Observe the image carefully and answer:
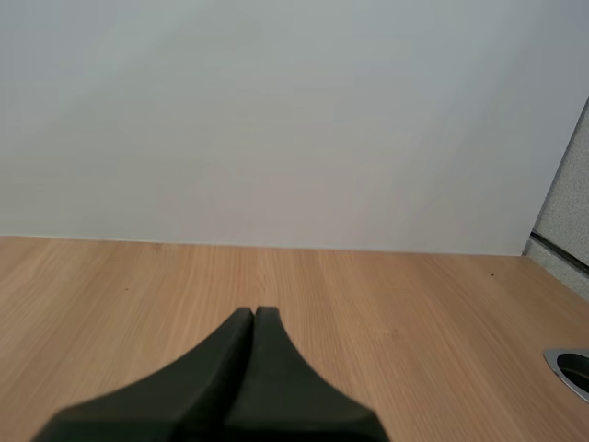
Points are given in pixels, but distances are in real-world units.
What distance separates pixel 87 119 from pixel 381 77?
33.3 centimetres

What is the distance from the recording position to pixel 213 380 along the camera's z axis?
67mm

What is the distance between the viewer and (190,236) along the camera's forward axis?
474mm

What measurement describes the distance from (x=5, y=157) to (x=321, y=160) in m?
0.369

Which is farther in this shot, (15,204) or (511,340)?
(15,204)

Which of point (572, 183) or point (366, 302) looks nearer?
point (366, 302)

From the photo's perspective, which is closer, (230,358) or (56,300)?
(230,358)

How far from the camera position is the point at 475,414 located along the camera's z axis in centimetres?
28.5

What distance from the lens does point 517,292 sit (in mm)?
452

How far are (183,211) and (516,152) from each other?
436mm

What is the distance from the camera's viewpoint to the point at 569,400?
308mm

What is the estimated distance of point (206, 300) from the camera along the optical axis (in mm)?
374

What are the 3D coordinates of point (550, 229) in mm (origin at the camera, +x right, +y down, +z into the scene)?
(356, 7, 494)

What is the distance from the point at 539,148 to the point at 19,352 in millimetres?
604

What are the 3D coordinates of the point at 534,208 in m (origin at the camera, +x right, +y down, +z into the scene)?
(0.335, -0.023, 0.498)

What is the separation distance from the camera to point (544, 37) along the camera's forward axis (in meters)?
0.393

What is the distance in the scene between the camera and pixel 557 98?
42.8 cm
